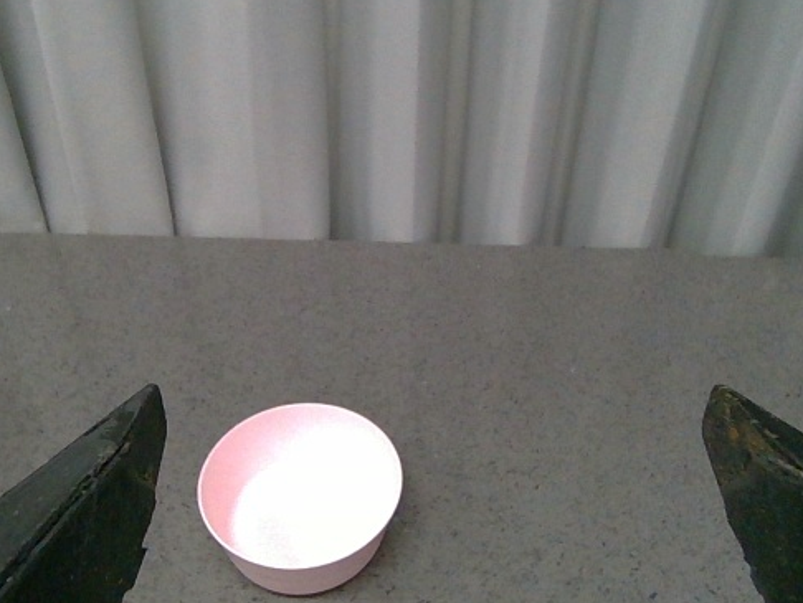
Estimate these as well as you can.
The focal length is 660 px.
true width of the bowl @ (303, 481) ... 0.12 m
